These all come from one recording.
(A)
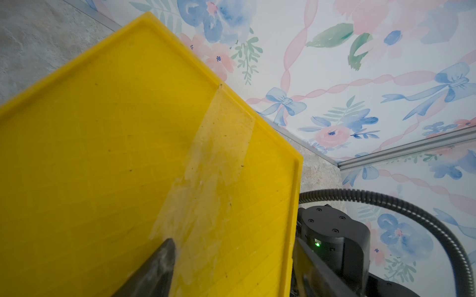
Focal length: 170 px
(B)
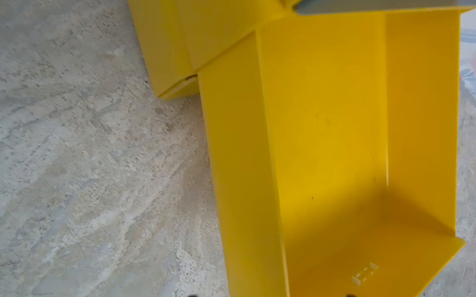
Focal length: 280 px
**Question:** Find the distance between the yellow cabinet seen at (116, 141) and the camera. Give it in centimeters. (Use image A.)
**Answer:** roughly 10.1 centimeters

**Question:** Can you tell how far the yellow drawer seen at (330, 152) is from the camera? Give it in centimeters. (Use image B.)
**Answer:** roughly 21.1 centimeters

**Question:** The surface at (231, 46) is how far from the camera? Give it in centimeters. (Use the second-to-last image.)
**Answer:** roughly 39.4 centimeters

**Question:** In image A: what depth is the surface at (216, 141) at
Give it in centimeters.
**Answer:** roughly 14.2 centimeters

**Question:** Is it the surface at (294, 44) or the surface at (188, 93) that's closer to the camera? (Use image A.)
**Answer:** the surface at (188, 93)

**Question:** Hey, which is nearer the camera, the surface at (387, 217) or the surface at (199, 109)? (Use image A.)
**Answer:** the surface at (199, 109)

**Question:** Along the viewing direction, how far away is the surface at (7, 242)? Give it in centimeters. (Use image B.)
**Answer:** roughly 17.7 centimeters

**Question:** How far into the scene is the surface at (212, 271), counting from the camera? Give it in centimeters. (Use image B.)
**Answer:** roughly 23.5 centimeters

